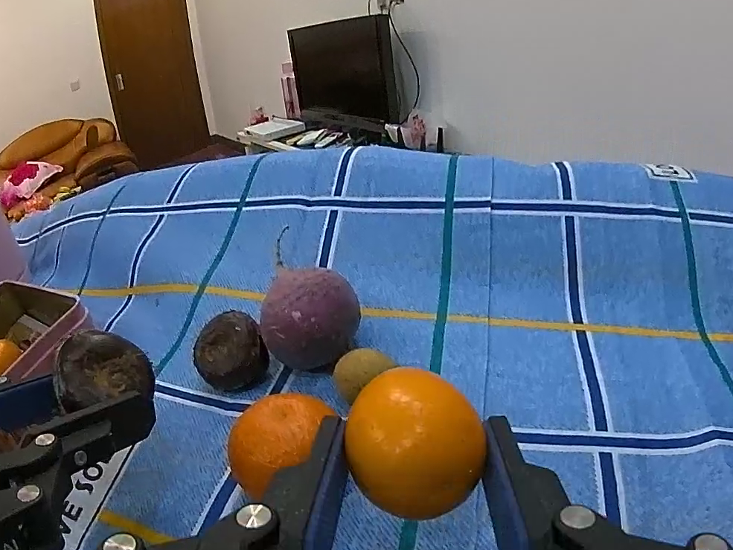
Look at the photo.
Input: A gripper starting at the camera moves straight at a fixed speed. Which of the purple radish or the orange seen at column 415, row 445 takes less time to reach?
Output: the orange
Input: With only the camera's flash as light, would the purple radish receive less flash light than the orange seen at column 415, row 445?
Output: yes
